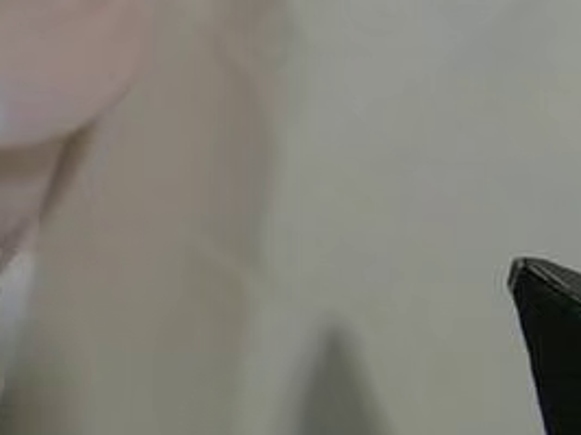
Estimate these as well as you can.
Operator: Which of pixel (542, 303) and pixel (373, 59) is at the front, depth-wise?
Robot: Should be pixel (542, 303).
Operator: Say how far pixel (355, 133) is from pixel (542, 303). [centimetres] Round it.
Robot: It's about 9 cm.
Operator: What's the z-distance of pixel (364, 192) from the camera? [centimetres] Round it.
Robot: It's 19 cm away.
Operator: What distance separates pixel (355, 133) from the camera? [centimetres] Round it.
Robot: Estimated at 19 cm.
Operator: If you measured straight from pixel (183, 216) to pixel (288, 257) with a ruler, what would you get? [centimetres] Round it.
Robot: 2 cm or so.
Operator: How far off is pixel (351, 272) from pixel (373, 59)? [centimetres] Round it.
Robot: They're about 5 cm apart.
